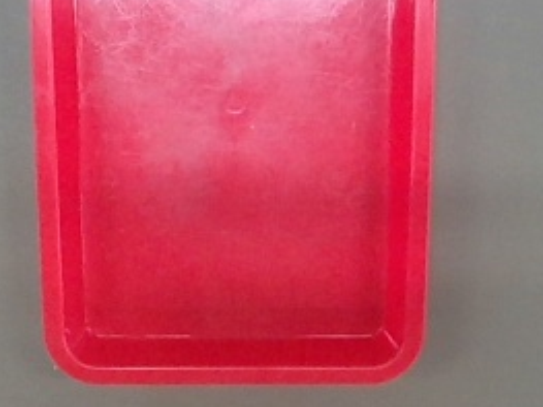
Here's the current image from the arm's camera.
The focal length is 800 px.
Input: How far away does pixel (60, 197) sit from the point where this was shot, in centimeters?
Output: approx. 54.5cm
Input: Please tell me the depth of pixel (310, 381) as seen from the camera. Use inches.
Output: approx. 22.5in
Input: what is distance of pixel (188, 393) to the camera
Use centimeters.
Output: approx. 60.1cm
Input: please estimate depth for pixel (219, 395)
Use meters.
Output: approx. 0.602m
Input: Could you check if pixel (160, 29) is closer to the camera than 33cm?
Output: no
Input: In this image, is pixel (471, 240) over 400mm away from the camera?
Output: yes
